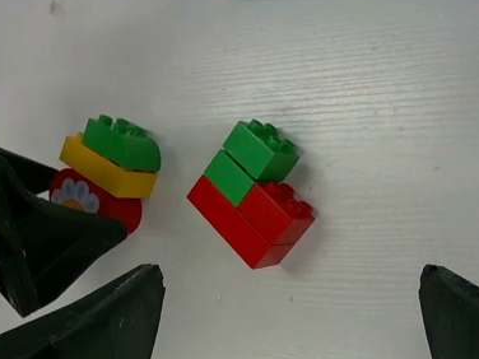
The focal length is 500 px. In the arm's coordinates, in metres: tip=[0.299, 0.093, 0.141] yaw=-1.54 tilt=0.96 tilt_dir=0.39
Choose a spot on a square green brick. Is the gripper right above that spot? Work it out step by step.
Square green brick: at (265, 155)
Where the gripper would land: (406, 246)
Gap right in the image ≈ -0.071 m
Gap up in the image ≈ 0.051 m
Image right, in the arm's axes = (cos(yaw), sin(yaw)) = (cos(-1.54), sin(-1.54)) = (0.031, -1.000)
Image up, in the arm's axes = (-sin(yaw), cos(yaw)) = (1.000, 0.031)
Move = gap right × image right + gap up × image up = -0.071 × (0.031, -1.000) + 0.051 × (1.000, 0.031) = (0.049, 0.073) m
Target = tip + move = (0.299, 0.093) + (0.049, 0.073) = (0.348, 0.166) m
Distance to move = √(0.049² + 0.073²) = 0.088 m
Lined up (within 0.02 m)? 0.088 ≥ 0.02, so no
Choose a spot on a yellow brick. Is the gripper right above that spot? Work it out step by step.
Yellow brick: at (124, 182)
Where the gripper would land: (406, 246)
Gap right in the image ≈ -0.180 m
Gap up in the image ≈ 0.040 m
Image right, in the arm's axes = (cos(yaw), sin(yaw)) = (cos(-1.54), sin(-1.54)) = (0.031, -1.000)
Image up, in the arm's axes = (-sin(yaw), cos(yaw)) = (1.000, 0.031)
Move = gap right × image right + gap up × image up = -0.180 × (0.031, -1.000) + 0.040 × (1.000, 0.031) = (0.034, 0.181) m
Target = tip + move = (0.299, 0.093) + (0.034, 0.181) = (0.333, 0.274) m
Distance to move = √(0.034² + 0.181²) = 0.184 m
Lined up (within 0.02 m)? 0.184 ≥ 0.02, so no
